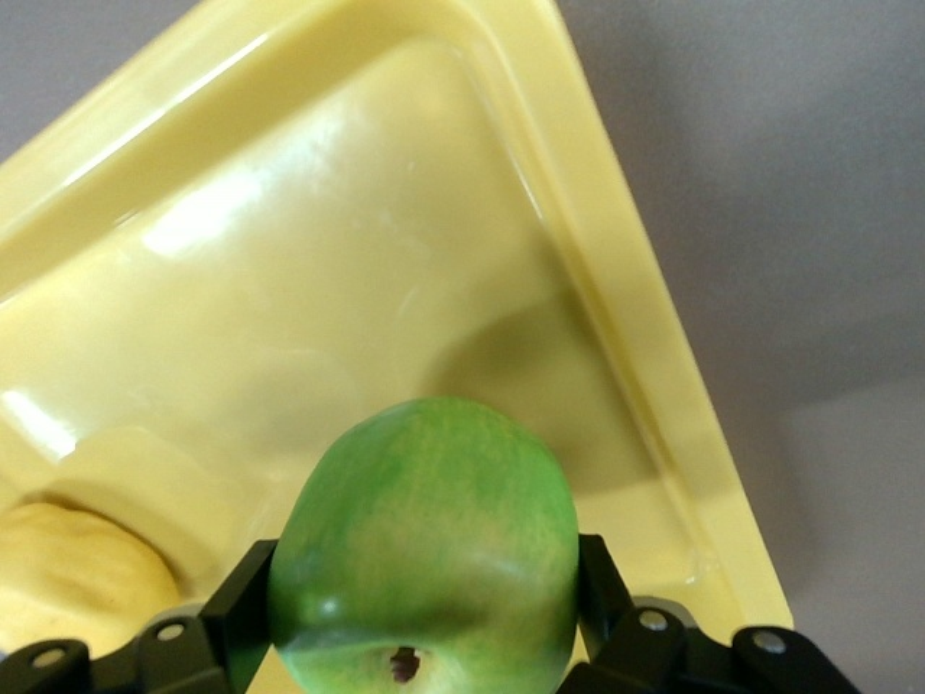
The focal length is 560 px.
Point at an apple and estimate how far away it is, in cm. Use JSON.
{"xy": [427, 548], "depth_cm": 11.5}
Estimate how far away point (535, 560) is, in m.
0.12
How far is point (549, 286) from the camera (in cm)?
16.4
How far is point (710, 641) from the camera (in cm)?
10.8
